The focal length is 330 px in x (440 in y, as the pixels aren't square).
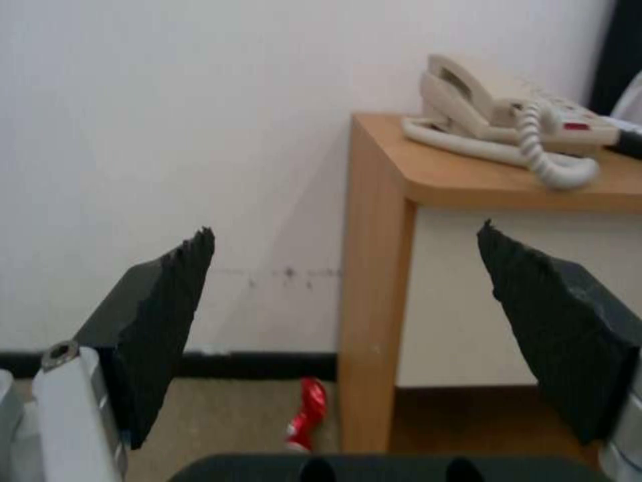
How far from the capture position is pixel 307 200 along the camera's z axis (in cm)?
61.6

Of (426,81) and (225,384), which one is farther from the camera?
(225,384)

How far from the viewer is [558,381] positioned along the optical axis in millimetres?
88

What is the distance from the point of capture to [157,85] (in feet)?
1.767

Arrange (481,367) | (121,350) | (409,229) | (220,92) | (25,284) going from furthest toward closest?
(25,284)
(220,92)
(481,367)
(409,229)
(121,350)

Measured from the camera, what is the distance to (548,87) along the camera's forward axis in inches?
22.73

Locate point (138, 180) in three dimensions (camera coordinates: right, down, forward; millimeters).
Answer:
(-329, -87, 584)

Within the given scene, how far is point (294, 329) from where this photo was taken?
0.705 meters

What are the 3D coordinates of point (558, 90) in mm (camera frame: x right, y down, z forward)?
(425, -208, 579)

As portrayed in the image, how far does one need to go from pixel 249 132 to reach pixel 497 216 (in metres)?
0.422

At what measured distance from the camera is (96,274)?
0.634 meters

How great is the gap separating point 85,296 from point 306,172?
480 mm

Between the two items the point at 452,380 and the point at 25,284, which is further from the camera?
the point at 25,284

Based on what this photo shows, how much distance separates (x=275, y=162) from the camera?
590mm

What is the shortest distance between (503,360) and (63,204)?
720 mm

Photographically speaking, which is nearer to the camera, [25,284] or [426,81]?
[426,81]

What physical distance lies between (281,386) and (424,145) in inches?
20.48

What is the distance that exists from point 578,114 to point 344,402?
1.622ft

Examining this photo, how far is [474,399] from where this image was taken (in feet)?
2.042

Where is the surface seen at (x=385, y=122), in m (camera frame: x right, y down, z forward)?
(0.100, -0.144, 0.510)

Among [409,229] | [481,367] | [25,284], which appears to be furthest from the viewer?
[25,284]

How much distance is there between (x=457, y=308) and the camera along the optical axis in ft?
1.039

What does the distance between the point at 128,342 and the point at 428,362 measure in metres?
0.318
